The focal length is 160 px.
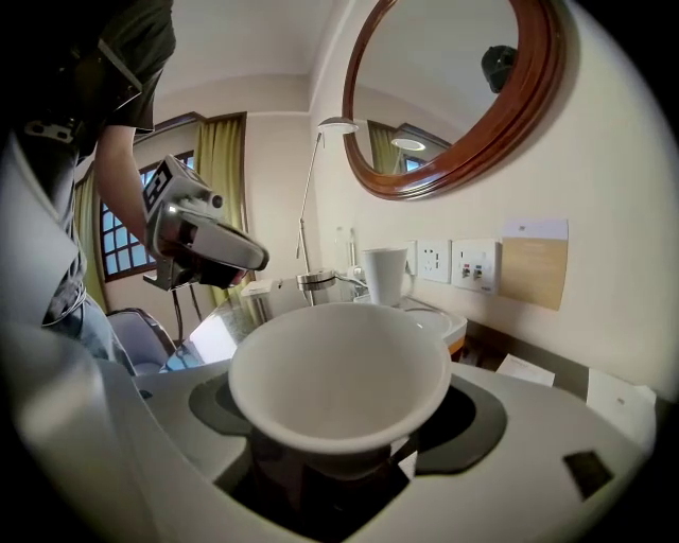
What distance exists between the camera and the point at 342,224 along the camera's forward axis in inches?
32.51

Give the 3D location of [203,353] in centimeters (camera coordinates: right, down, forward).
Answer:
(-24.7, 13.9, 21.4)

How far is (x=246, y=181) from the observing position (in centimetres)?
108.4

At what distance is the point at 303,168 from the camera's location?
1.206 m

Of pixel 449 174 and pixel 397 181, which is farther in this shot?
pixel 397 181

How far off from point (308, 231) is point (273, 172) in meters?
0.592

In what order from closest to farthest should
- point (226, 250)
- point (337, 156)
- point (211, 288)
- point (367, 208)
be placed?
1. point (226, 250)
2. point (367, 208)
3. point (337, 156)
4. point (211, 288)

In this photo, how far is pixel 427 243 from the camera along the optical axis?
33.4 cm

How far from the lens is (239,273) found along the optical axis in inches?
7.11

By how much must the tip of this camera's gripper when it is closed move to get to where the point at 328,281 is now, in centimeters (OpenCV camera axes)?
(-4.9, -2.8, 54.7)

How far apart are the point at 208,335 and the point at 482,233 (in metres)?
0.569

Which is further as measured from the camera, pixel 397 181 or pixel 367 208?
pixel 367 208

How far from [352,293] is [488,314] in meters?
0.347

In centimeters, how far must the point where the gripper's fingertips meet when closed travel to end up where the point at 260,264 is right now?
10.9

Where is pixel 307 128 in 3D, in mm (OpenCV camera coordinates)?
(-318, -1344, 1139)

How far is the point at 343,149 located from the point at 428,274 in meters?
0.724

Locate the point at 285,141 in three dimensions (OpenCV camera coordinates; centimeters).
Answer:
(-48.9, -117.2, 111.1)

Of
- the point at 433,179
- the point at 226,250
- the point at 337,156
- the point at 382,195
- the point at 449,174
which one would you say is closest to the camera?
the point at 226,250

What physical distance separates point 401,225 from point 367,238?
0.204 metres

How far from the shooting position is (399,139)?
32.9cm

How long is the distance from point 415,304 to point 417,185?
0.834 ft

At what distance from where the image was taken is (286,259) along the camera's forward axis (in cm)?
128.4

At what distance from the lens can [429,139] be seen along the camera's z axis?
0.813ft

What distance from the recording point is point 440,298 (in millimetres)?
319

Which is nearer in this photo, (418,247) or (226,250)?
(226,250)

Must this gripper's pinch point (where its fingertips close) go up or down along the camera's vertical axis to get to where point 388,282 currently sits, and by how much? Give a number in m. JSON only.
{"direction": "up", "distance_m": 0.041}

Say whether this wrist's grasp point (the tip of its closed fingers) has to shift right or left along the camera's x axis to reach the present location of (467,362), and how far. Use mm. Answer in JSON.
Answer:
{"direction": "right", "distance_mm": 165}
